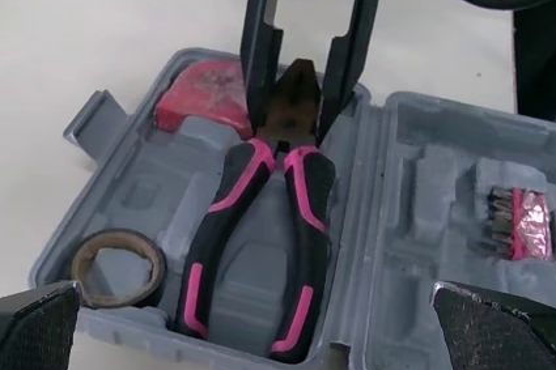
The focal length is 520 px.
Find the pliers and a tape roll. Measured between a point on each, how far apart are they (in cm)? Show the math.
Pliers: pixel (289, 130), depth ≈ 24.6 cm
Tape roll: pixel (132, 241), depth ≈ 22.8 cm
Gap in the image plane ≈ 9.0 cm
Depth gap = 24.6 - 22.8 = 1.8 cm
Straight-line distance = sqrt(gap in the image plane^2 + depth gap^2) = sqrt(9.0^2 + 1.8^2) = 9.2 cm
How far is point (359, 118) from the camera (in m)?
0.290
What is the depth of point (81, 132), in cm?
25.2
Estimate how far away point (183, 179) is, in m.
0.261
